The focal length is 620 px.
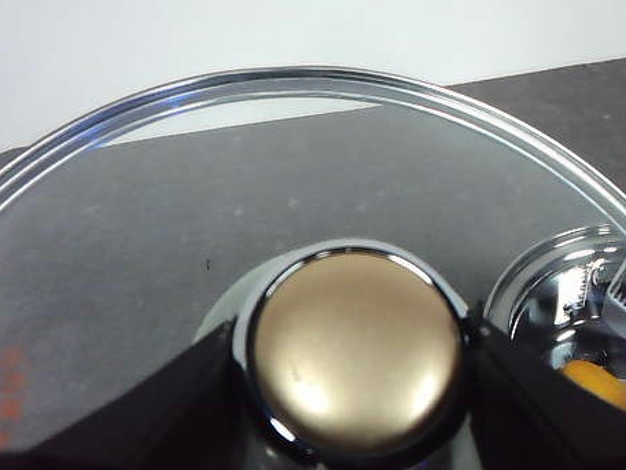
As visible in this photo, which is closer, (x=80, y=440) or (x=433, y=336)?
(x=80, y=440)

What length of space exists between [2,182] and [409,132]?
658 millimetres

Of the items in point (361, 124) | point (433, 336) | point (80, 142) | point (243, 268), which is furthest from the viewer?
point (361, 124)

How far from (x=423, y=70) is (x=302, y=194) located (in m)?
0.249

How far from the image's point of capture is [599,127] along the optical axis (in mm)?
732

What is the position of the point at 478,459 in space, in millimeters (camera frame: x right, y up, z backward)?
(31, -42, -117)

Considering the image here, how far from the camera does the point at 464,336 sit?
0.380ft

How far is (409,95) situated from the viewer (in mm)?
185

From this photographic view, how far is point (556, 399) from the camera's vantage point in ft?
0.298

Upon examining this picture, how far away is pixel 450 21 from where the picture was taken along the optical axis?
773 mm

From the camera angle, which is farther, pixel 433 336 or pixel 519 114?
pixel 519 114

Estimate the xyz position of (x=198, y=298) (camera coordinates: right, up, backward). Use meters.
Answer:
(-0.115, -0.064, -0.642)

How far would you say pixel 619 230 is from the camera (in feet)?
0.574

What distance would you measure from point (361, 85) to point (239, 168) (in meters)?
0.617

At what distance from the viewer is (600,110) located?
757 mm

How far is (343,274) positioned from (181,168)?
731mm

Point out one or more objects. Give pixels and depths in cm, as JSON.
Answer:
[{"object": "lid", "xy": [151, 234], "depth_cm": 72.7}]

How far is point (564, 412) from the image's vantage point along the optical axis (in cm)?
8.7
